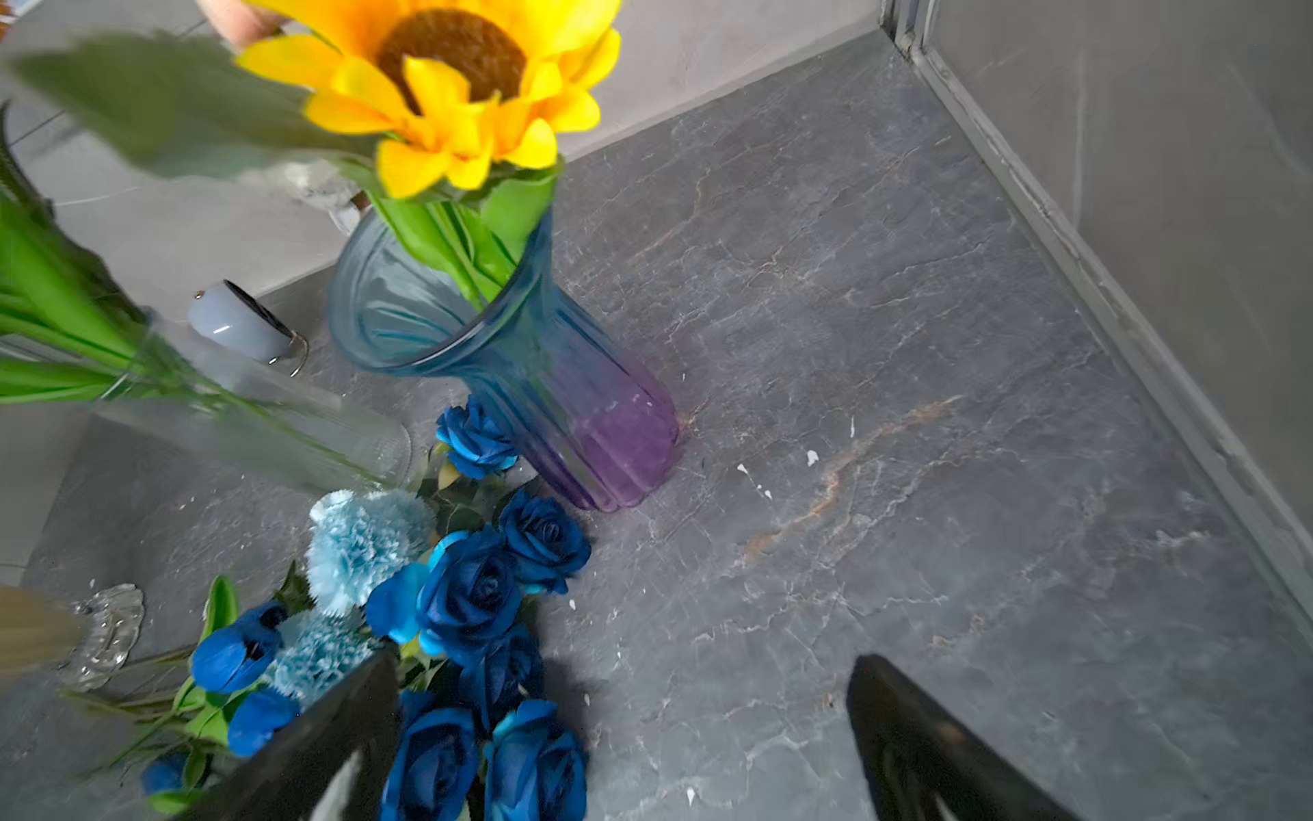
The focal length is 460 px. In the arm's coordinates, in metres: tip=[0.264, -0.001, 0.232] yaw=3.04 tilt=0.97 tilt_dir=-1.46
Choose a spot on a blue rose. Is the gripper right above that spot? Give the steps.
Blue rose: pixel (535, 754)
Going straight down, the gripper lands at: (739, 665)
Gap right in the picture ≈ -0.111 m
Gap up in the picture ≈ -0.041 m
Picture right, in the arm's axes = (cos(yaw), sin(yaw)) = (cos(3.04), sin(3.04)) = (-0.995, 0.101)
Picture up, in the arm's axes = (-sin(yaw), cos(yaw)) = (-0.101, -0.995)
Move = gap right × picture right + gap up × picture up = -0.111 × (-0.995, 0.101) + (-0.041) × (-0.101, -0.995) = (0.115, 0.030) m
New position = tip + move = (0.264, -0.001) + (0.115, 0.030) = (0.379, 0.029) m
Distance to move = √(0.115² + 0.030²) = 0.119 m
Lined up (within 0.02 m)? 0.119 ≥ 0.02, so no
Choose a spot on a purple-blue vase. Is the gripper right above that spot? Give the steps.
Purple-blue vase: pixel (549, 400)
Going straight down, the gripper lands at: (739, 665)
Gap right in the picture ≈ -0.070 m
Gap up in the picture ≈ 0.112 m
Picture right, in the arm's axes = (cos(yaw), sin(yaw)) = (cos(3.04), sin(3.04)) = (-0.995, 0.101)
Picture up, in the arm's axes = (-sin(yaw), cos(yaw)) = (-0.101, -0.995)
Move = gap right × picture right + gap up × picture up = -0.070 × (-0.995, 0.101) + 0.112 × (-0.101, -0.995) = (0.058, -0.119) m
New position = tip + move = (0.264, -0.001) + (0.058, -0.119) = (0.322, -0.120) m
Distance to move = √(0.058² + (-0.119)²) = 0.132 m
Lined up (within 0.02 m)? 0.132 ≥ 0.02, so no
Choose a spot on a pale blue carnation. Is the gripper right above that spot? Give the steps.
Pale blue carnation: pixel (371, 528)
Going straight down, the gripper lands at: (739, 665)
Gap right in the picture ≈ -0.220 m
Gap up in the picture ≈ 0.074 m
Picture right, in the arm's axes = (cos(yaw), sin(yaw)) = (cos(3.04), sin(3.04)) = (-0.995, 0.101)
Picture up, in the arm's axes = (-sin(yaw), cos(yaw)) = (-0.101, -0.995)
Move = gap right × picture right + gap up × picture up = -0.220 × (-0.995, 0.101) + 0.074 × (-0.101, -0.995) = (0.211, -0.096) m
New position = tip + move = (0.264, -0.001) + (0.211, -0.096) = (0.475, -0.097) m
Distance to move = √(0.211² + (-0.096)²) = 0.232 m
Lined up (within 0.02 m)? 0.232 ≥ 0.02, so no
